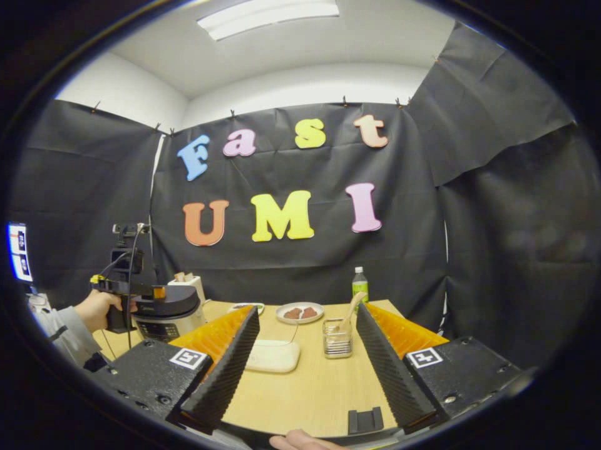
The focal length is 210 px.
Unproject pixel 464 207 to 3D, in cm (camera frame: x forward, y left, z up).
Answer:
(73.3, -80.7, 10.4)

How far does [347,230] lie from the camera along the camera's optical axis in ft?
3.47

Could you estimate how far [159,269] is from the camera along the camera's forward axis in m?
0.96

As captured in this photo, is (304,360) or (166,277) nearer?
(304,360)

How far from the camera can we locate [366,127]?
1149 mm

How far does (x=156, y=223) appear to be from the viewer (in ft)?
3.27

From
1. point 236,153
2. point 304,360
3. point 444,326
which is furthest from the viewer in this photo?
point 236,153

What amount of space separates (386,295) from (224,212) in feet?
3.53

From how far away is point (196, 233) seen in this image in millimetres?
1066

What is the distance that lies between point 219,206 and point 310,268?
2.237 ft

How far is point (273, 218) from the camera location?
1148 mm

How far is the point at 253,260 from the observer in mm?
1088

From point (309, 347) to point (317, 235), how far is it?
0.70 m

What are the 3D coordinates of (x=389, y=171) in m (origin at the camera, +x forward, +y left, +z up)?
(1.050, -0.520, 0.359)

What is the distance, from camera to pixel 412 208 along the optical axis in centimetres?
99.2

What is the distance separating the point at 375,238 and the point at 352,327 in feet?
1.89

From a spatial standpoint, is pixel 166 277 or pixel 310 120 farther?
pixel 310 120

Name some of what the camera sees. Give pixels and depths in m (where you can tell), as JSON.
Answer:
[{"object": "wooden table", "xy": [305, 394]}, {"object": "white rice dish", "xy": [272, 355], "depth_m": 0.393}, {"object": "rice cooker", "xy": [167, 312], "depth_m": 0.373}, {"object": "wooden spoon", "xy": [352, 308]}, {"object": "clear chopstick holder", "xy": [337, 337]}]
